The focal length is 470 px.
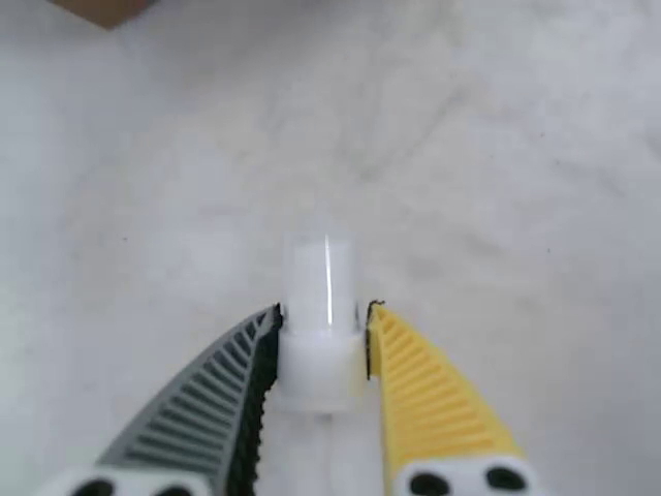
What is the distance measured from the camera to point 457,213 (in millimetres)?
136

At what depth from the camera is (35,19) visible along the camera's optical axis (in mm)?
159

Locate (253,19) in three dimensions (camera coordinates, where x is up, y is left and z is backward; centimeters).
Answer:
(7.0, 2.4, -14.3)

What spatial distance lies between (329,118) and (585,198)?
0.247 ft

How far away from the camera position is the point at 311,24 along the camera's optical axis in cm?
13.9

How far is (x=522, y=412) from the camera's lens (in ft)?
0.442

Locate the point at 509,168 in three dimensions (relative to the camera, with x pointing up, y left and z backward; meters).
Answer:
(0.023, -0.050, -0.132)

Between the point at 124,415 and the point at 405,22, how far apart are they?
0.510ft

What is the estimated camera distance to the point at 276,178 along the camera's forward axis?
14.5cm

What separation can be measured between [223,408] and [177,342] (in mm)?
71

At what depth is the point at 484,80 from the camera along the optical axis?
0.430 ft

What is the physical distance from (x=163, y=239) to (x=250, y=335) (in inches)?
2.27

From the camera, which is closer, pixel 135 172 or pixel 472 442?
pixel 472 442

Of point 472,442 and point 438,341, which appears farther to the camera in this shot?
point 438,341

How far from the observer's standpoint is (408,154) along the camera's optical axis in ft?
0.451

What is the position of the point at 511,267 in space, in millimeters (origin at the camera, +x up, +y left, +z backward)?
(-5, -51, -133)

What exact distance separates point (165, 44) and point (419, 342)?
0.121m

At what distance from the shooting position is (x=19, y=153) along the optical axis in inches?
6.46

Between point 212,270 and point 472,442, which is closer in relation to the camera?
point 472,442

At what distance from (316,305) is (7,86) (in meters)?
0.138

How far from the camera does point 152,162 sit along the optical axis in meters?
0.154
